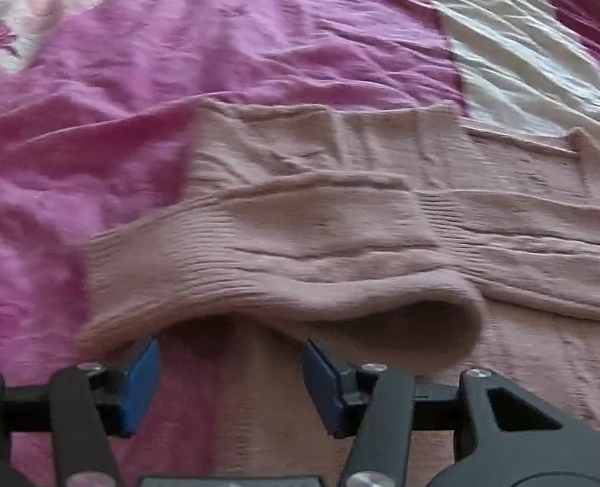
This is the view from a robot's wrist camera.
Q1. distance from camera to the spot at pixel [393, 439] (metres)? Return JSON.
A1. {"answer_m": 0.074}

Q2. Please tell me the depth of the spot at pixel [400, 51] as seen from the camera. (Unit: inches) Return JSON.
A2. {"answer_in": 18.2}

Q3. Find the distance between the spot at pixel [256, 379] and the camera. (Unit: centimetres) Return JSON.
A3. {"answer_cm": 18.5}

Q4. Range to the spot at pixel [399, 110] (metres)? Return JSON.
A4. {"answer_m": 0.361}

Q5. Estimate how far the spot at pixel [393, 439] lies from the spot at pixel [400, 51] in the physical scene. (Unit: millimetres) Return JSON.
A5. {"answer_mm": 460}

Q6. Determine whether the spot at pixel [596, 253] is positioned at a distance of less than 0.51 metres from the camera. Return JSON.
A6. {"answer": true}

